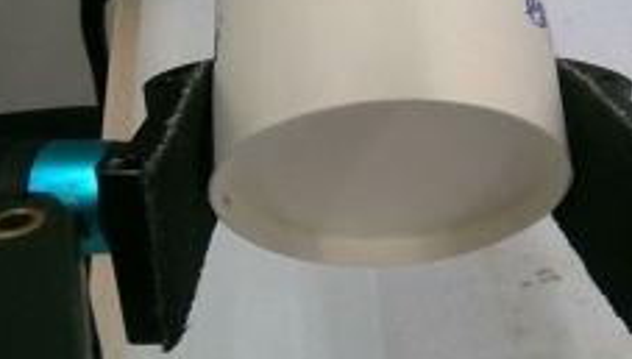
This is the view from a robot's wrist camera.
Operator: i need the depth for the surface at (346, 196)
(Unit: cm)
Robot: 9.2
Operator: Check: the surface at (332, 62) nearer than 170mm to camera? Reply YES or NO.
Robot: YES.
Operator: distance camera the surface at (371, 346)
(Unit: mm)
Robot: 223
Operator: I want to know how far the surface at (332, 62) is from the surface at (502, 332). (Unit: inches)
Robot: 7.0
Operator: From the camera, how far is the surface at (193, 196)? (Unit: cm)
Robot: 8.9
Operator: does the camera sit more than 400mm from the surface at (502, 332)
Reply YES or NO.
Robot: NO.
